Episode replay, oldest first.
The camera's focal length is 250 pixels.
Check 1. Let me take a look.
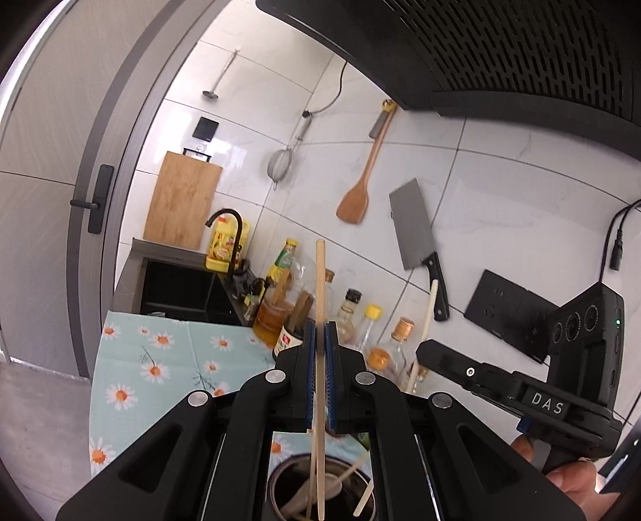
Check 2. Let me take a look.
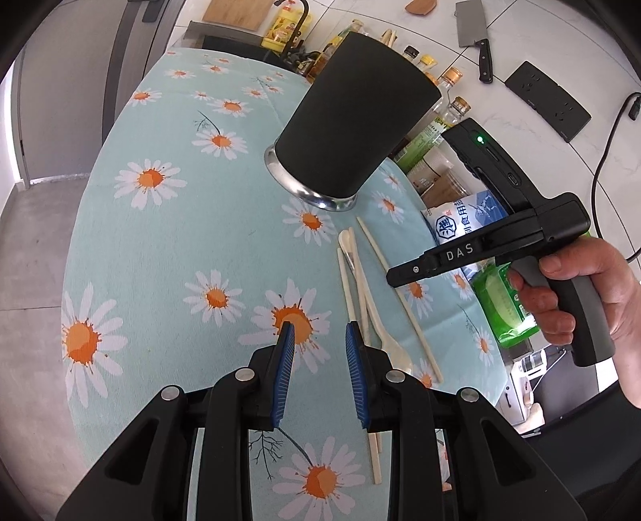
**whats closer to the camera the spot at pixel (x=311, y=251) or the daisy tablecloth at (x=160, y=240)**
daisy tablecloth at (x=160, y=240)

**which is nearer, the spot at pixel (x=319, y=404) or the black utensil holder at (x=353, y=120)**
spot at pixel (x=319, y=404)

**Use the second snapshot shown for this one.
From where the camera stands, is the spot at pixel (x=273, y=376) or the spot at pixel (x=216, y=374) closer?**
spot at pixel (x=273, y=376)

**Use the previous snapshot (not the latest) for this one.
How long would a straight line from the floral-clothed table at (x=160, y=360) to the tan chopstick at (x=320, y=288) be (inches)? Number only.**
17.6

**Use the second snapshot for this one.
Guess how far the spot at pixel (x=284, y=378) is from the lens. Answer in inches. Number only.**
3.5

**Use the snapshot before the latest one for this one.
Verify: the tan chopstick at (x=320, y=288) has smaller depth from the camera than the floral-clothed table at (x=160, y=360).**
Yes

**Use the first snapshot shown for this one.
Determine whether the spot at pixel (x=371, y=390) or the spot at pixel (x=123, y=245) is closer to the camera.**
spot at pixel (x=371, y=390)

